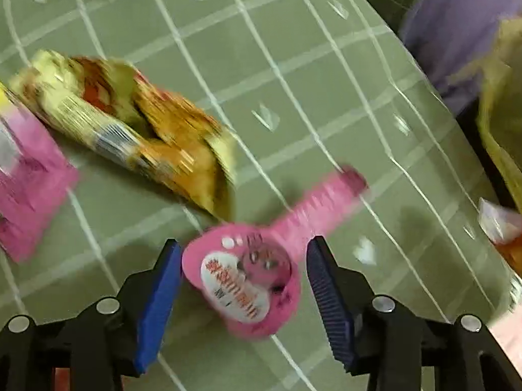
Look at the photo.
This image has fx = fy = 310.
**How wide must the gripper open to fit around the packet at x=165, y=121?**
about 3.8 cm

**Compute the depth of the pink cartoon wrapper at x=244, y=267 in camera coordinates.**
about 11.9 cm

